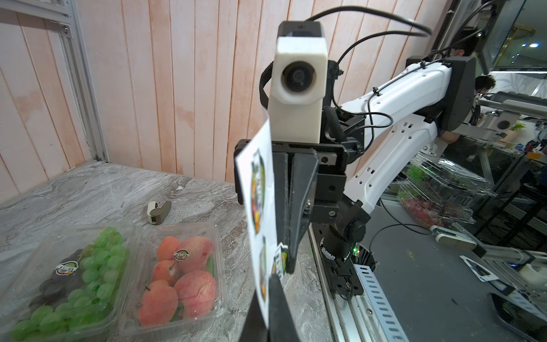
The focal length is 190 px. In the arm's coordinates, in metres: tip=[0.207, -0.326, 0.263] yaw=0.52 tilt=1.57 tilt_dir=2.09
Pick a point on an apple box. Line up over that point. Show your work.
Apple box: pixel (181, 264)
Spot straight below the gripper: below the image
Gap right in the image ≈ -0.117 m
Gap up in the image ≈ 0.151 m
Image right, in the arm's axes = (cos(yaw), sin(yaw)) = (cos(0.52), sin(0.52)) = (0.868, 0.497)
Image up, in the arm's axes = (-sin(yaw), cos(yaw)) = (-0.497, 0.868)
Move = gap right · image right + gap up · image up = -0.117 · (0.868, 0.497) + 0.151 · (-0.497, 0.868) = (-0.177, 0.073) m
New position = tip + move = (0.207, -0.326) + (-0.177, 0.073) = (0.030, -0.253) m
Length of the move = √((-0.177)² + 0.073²) = 0.191 m
Lined up before moving (within 0.02 m)? 0.191 ≥ 0.02, so no
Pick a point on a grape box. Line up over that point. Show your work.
Grape box: pixel (68, 272)
Spot straight below the gripper: below the image
Gap right in the image ≈ -0.259 m
Gap up in the image ≈ 0.118 m
Image right, in the arm's axes = (cos(yaw), sin(yaw)) = (cos(0.52), sin(0.52)) = (0.868, 0.497)
Image up, in the arm's axes = (-sin(yaw), cos(yaw)) = (-0.497, 0.868)
Move = gap right · image right + gap up · image up = -0.259 · (0.868, 0.497) + 0.118 · (-0.497, 0.868) = (-0.283, -0.026) m
New position = tip + move = (0.207, -0.326) + (-0.283, -0.026) = (-0.076, -0.352) m
Length of the move = √((-0.283)² + (-0.026)²) = 0.284 m
Lined up before moving (within 0.02 m)? 0.284 ≥ 0.02, so no
